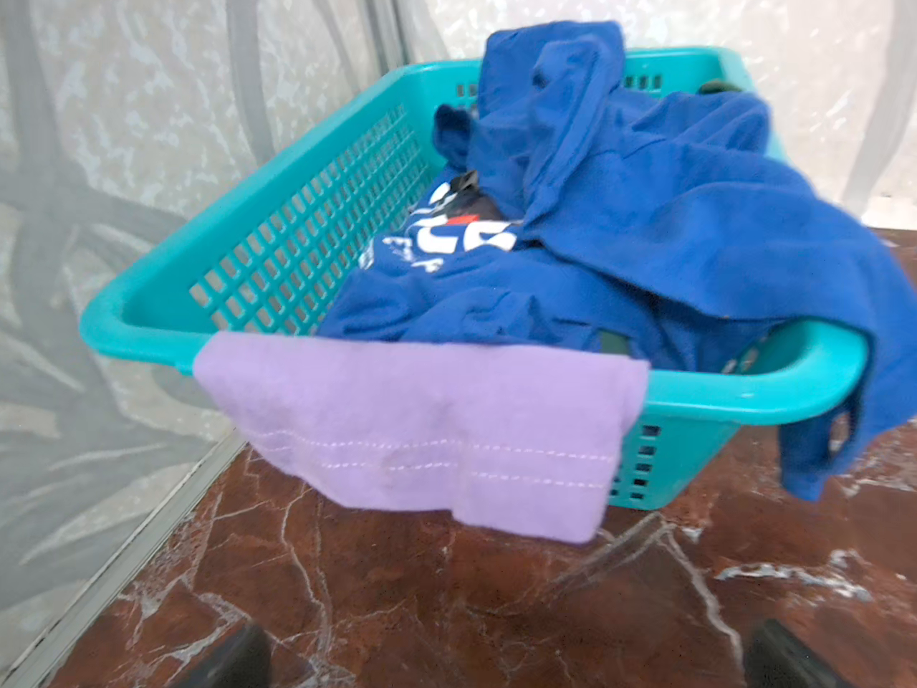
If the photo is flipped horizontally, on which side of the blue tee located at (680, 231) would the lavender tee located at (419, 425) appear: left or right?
right
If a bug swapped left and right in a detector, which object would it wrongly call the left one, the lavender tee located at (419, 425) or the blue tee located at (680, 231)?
the blue tee
